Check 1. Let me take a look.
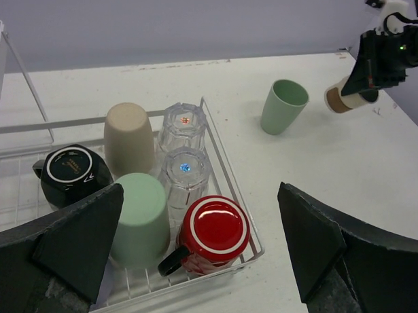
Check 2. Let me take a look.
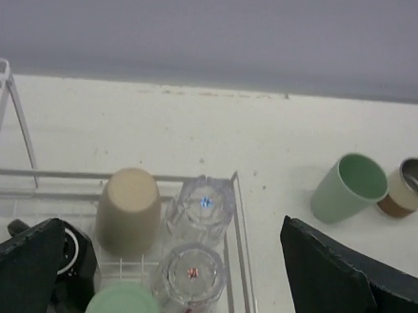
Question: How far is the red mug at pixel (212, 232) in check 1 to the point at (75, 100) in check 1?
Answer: 42 centimeters

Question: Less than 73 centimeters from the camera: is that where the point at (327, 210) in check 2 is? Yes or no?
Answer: yes

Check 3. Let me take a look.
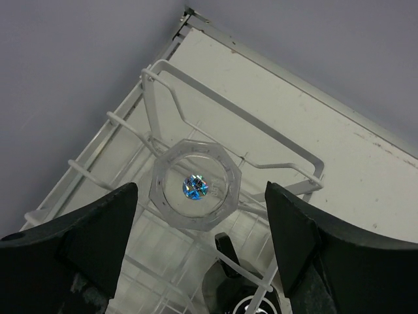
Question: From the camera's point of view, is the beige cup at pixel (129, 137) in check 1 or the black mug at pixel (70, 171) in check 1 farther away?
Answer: the beige cup

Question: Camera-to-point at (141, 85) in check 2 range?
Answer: 65 centimeters

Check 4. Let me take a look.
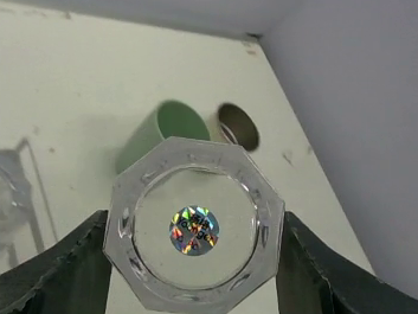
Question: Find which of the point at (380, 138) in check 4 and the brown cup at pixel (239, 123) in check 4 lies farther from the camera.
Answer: the point at (380, 138) in check 4

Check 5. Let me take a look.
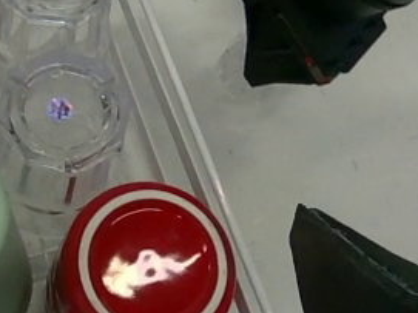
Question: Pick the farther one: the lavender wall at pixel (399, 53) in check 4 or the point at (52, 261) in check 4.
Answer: the lavender wall at pixel (399, 53) in check 4

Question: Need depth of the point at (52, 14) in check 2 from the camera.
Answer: 56 centimeters

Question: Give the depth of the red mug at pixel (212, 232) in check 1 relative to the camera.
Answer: 31 centimeters

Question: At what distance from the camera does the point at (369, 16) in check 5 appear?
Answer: 31 centimeters

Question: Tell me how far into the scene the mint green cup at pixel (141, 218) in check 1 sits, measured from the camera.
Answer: 26 centimeters

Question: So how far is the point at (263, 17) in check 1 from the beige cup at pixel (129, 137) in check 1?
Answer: 55 centimeters

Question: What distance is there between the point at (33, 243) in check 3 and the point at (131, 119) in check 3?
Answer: 38 centimeters

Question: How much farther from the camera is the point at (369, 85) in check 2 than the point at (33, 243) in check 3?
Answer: 73 centimeters

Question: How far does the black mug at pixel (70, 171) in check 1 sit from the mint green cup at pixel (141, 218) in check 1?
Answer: 10 centimeters

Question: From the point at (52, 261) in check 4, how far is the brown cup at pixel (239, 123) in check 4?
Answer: 56 centimeters

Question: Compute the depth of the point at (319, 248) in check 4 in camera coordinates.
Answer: 10 centimeters

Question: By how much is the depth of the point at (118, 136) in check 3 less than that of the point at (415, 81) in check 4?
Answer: 39 centimeters

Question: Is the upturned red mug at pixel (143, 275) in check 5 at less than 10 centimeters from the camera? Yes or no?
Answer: no

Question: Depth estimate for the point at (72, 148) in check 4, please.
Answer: 53 centimeters

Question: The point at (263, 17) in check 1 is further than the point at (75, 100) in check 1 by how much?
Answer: 15 centimeters

